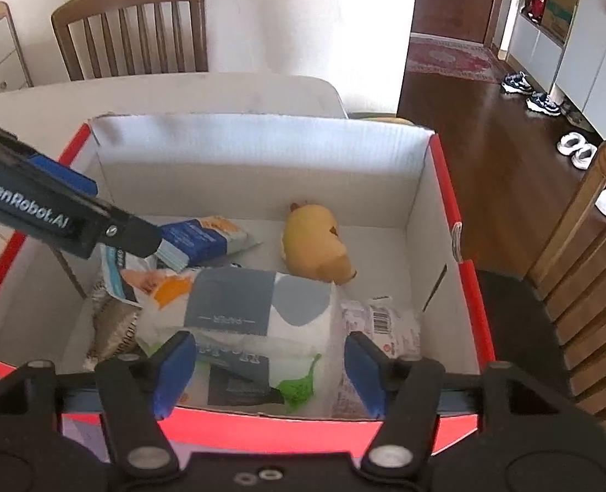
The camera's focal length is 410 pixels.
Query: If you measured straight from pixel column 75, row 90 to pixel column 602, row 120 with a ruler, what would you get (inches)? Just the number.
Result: 84.9
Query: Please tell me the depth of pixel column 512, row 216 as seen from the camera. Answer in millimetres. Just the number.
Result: 1468
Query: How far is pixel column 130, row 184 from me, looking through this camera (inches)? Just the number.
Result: 13.2
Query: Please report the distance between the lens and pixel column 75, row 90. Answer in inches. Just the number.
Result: 20.9
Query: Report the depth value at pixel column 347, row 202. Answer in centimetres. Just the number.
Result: 34.3
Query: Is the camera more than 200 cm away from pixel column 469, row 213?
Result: no
